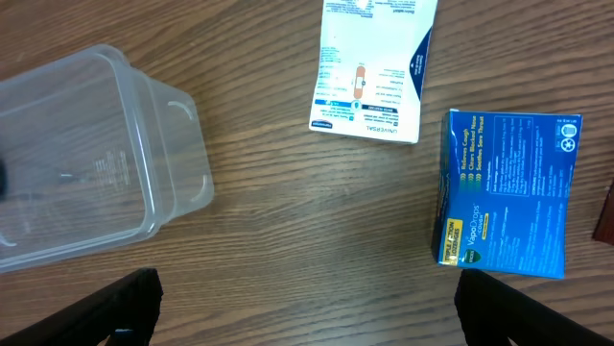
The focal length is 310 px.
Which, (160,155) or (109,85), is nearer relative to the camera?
(160,155)

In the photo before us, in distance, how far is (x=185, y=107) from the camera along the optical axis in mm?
282

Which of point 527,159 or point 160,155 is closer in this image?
point 527,159

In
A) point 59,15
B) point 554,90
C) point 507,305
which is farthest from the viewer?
point 59,15

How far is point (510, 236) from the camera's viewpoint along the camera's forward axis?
21.1cm

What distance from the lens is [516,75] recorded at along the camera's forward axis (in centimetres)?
23.5

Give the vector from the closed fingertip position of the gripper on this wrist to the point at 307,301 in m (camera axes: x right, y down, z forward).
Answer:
(0.003, 0.082, 0.186)

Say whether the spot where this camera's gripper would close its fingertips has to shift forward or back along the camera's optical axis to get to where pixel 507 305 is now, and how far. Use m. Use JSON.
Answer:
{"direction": "back", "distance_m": 0.024}

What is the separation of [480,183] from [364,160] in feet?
0.291

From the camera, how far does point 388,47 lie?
0.727 feet

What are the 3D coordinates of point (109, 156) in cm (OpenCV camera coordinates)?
(-20.4, -1.6, 32.4)

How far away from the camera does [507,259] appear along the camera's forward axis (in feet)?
0.699

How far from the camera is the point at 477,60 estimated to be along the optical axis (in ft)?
0.792

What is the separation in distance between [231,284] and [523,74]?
1.002ft

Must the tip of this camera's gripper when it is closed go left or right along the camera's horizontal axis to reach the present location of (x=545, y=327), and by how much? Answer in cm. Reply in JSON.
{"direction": "right", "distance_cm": 4.7}

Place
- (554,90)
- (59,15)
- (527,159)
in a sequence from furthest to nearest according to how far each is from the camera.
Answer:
(59,15) > (554,90) > (527,159)

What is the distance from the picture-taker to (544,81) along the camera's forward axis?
0.231m

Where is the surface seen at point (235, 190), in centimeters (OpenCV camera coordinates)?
(-6.5, 1.8, 29.3)

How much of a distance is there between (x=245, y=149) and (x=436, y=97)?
0.171m

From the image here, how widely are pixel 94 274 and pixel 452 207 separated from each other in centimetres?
36.3

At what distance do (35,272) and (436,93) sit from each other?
0.464 m

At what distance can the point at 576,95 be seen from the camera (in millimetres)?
227

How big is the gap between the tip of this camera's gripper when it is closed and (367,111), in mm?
160

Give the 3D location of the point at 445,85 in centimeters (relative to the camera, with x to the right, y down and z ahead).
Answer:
(11.3, -6.9, 24.8)

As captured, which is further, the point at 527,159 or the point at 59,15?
the point at 59,15

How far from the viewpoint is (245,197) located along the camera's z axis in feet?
0.956

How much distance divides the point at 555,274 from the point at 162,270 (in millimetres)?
333
